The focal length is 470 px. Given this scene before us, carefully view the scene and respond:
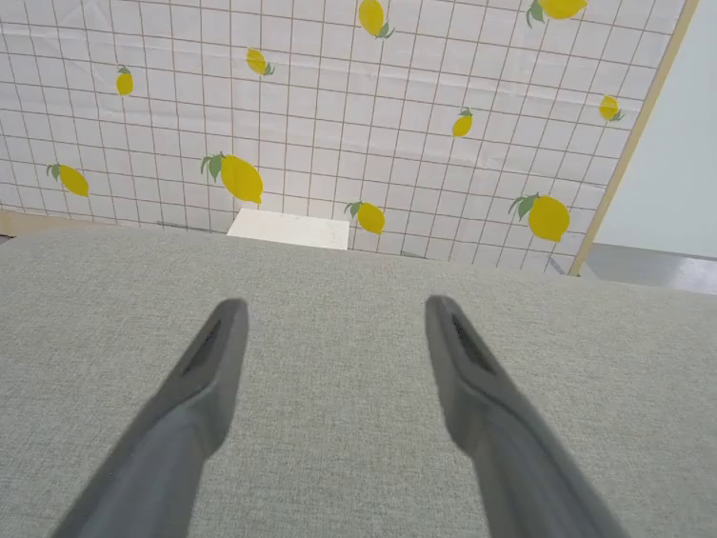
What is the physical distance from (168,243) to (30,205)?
0.73 m

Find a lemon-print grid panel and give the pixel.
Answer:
[301, 96]

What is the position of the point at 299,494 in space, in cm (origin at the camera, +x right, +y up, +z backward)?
(-2.6, -9.8, -19.9)

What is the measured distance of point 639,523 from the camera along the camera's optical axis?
0.688ft

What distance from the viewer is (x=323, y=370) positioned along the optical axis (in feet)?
0.86

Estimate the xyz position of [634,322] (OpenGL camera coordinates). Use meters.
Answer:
(0.202, -0.039, -0.355)

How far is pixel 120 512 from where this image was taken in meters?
0.06

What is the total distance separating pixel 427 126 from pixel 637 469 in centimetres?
66.8

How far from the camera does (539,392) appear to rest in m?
0.27

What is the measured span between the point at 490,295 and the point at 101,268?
294mm

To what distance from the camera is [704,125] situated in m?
0.99

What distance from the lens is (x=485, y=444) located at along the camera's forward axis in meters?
0.08

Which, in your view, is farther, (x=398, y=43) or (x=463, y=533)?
(x=398, y=43)

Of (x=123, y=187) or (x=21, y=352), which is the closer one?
(x=21, y=352)

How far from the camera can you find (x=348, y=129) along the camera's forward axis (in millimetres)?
811

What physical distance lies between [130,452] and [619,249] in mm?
1298

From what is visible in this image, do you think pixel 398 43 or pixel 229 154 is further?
pixel 229 154

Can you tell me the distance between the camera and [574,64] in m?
0.76
